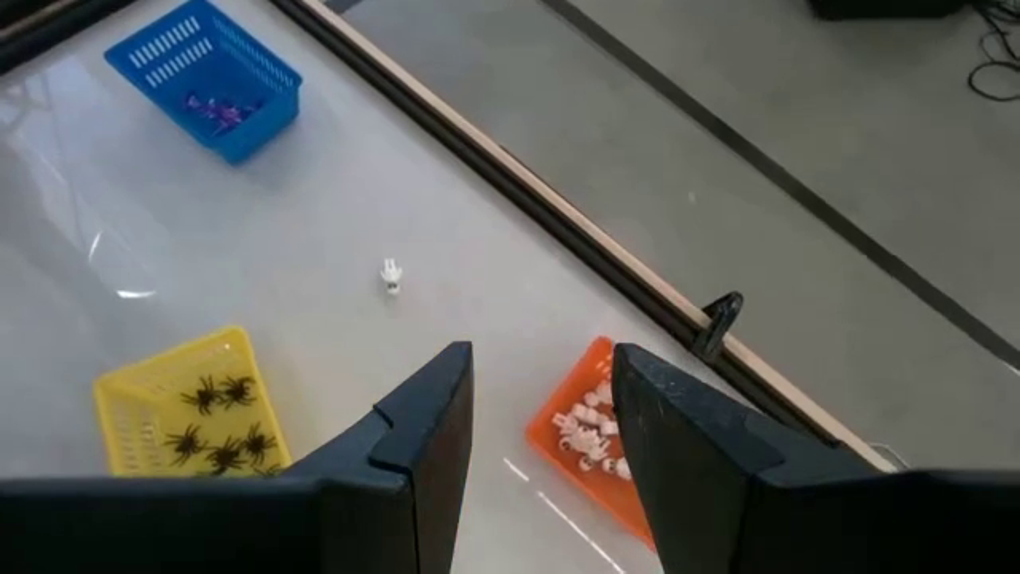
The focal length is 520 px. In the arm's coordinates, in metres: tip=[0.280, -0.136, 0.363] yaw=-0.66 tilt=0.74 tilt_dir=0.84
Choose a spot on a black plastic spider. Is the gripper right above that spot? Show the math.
Black plastic spider: at (185, 440)
Spot straight below the gripper: (488, 461)
Error right in the picture ~ -0.251 m
Error up in the picture ~ 0.010 m
Picture right, in the arm's axes = (cos(yaw), sin(yaw)) = (cos(-0.66), sin(-0.66)) = (0.790, -0.613)
Picture up, in the arm's axes = (-sin(yaw), cos(yaw)) = (0.613, 0.790)
Move = error right * picture right + error up * picture up = -0.251 * (0.790, -0.613) + 0.010 * (0.613, 0.790) = (-0.192, 0.162) m
Target = tip + move = (0.280, -0.136) + (-0.192, 0.162) = (0.088, 0.026) m
Length of the move = sqrt((-0.192)**2 + 0.162**2) = 0.251 m
Lined up (within 0.02 m)? 0.251 >= 0.02, so no
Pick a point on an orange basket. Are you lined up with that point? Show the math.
Orange basket: at (608, 488)
Spot straight below the gripper: (488, 461)
Error right in the picture ~ 0.105 m
Error up in the picture ~ -0.022 m
Picture right, in the arm's axes = (cos(yaw), sin(yaw)) = (cos(-0.66), sin(-0.66)) = (0.790, -0.613)
Picture up, in the arm's axes = (-sin(yaw), cos(yaw)) = (0.613, 0.790)
Move = error right * picture right + error up * picture up = 0.105 * (0.790, -0.613) + (-0.022) * (0.613, 0.790) = (0.069, -0.082) m
Target = tip + move = (0.280, -0.136) + (0.069, -0.082) = (0.349, -0.218) m
Length of the move = sqrt(0.069**2 + (-0.082)**2) = 0.107 m
Lined up (within 0.02 m)? 0.107 >= 0.02, so no
